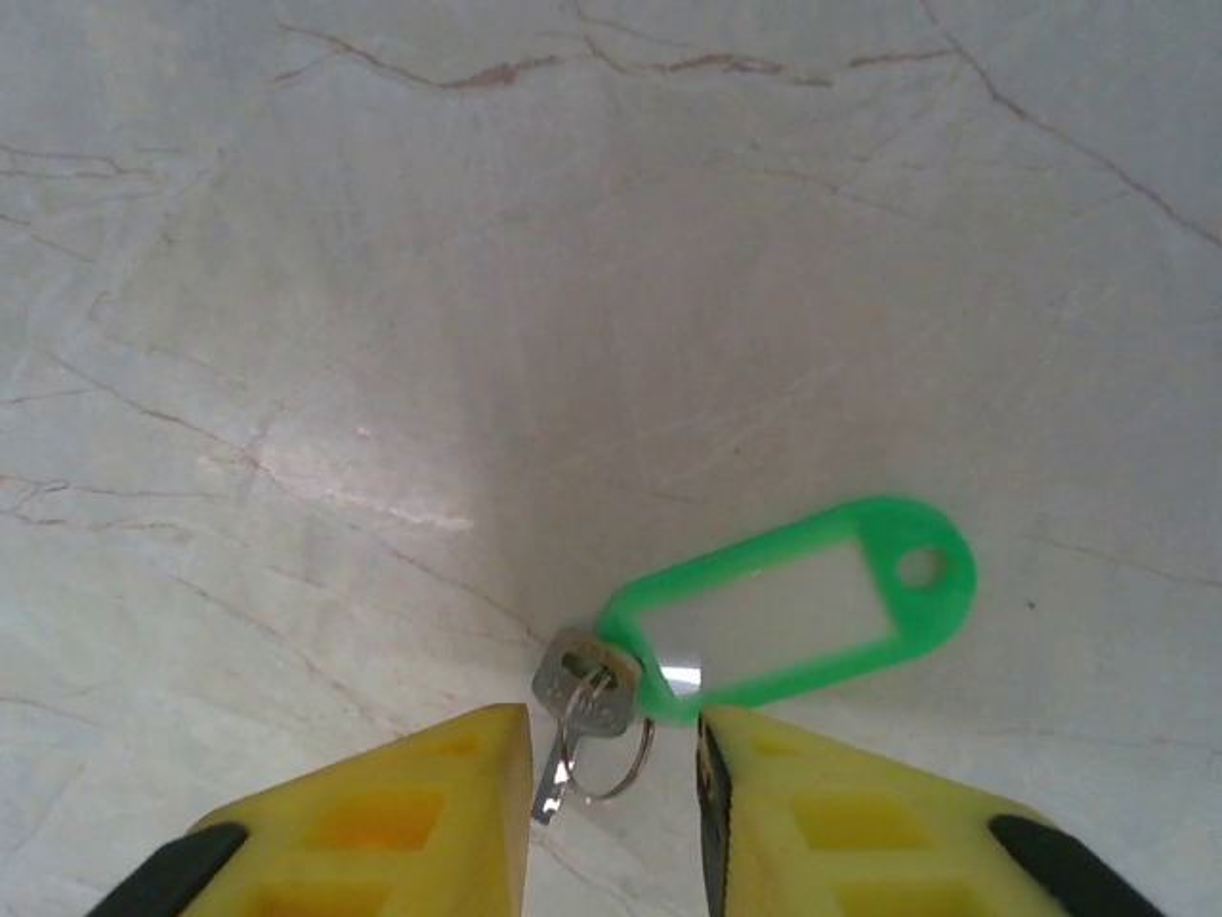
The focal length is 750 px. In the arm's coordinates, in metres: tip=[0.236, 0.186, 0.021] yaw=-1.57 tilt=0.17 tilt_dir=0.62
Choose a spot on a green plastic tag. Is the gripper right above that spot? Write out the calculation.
Green plastic tag: at (802, 602)
Where the gripper would land: (618, 710)
Offset right in the picture ≈ 0.023 m
Offset up in the picture ≈ 0.015 m
Picture right, in the arm's axes = (cos(yaw), sin(yaw)) = (cos(-1.57), sin(-1.57)) = (0.001, -1.000)
Picture up, in the arm's axes = (-sin(yaw), cos(yaw)) = (1.000, 0.001)
Move = offset right × picture right + offset up × picture up = 0.023 × (0.001, -1.000) + 0.015 × (1.000, 0.001) = (0.015, -0.023) m
Target = tip + move = (0.236, 0.186) + (0.015, -0.023) = (0.251, 0.163) m
Length of the move = √(0.015² + (-0.023)²) = 0.027 m
Lined up (within 0.02 m)? 0.027 ≥ 0.02, so no
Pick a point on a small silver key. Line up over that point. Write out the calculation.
Small silver key: at (577, 694)
Where the gripper would land: (618, 710)
Offset right in the picture ≈ -0.006 m
Offset up in the picture ≈ 0.002 m
Picture right, in the arm's axes = (cos(yaw), sin(yaw)) = (cos(-1.57), sin(-1.57)) = (0.001, -1.000)
Picture up, in the arm's axes = (-sin(yaw), cos(yaw)) = (1.000, 0.001)
Move = offset right × picture right + offset up × picture up = -0.006 × (0.001, -1.000) + 0.002 × (1.000, 0.001) = (0.002, 0.006) m
Target = tip + move = (0.236, 0.186) + (0.002, 0.006) = (0.238, 0.192) m
Length of the move = √(0.002² + 0.006²) = 0.006 m
Lined up before moving (within 0.02 m)? 0.006 < 0.02, so yes
